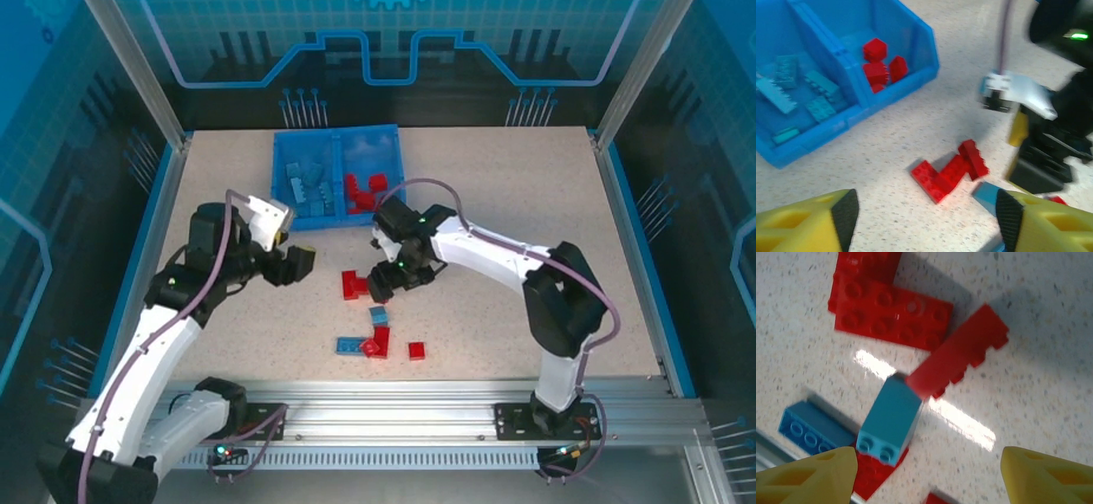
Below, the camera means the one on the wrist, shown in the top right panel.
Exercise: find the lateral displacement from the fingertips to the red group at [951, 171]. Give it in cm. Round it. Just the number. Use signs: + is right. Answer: 4
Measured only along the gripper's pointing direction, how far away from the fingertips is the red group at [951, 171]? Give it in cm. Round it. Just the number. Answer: 17
